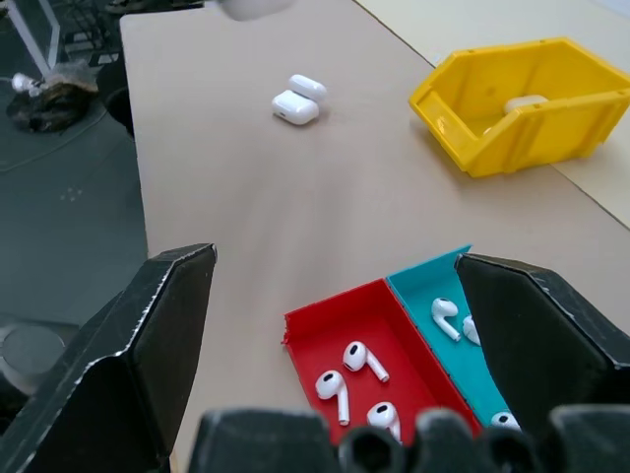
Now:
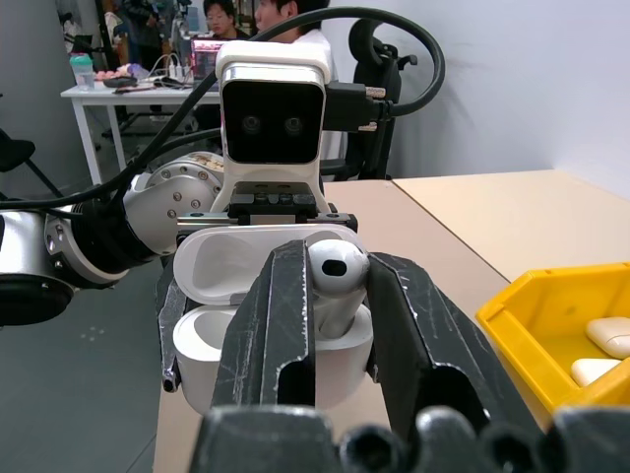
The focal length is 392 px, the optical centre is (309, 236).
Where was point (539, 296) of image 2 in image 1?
[463, 76]
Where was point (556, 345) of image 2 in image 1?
[476, 122]
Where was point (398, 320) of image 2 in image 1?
on the gripper
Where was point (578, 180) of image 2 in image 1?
out of view
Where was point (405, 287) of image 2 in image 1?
on the gripper
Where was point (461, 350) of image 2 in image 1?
on the gripper
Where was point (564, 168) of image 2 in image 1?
out of view
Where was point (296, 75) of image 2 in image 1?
out of view
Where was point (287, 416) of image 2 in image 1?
on the gripper
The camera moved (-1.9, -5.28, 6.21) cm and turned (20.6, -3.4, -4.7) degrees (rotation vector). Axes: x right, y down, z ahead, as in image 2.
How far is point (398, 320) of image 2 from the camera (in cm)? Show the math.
In image 1: it moves with the camera, so can't triangulate
Estimated depth ≈ 7.1 cm
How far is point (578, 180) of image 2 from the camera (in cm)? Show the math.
In image 1: out of view, so can't triangulate
Estimated depth ≈ 77.9 cm
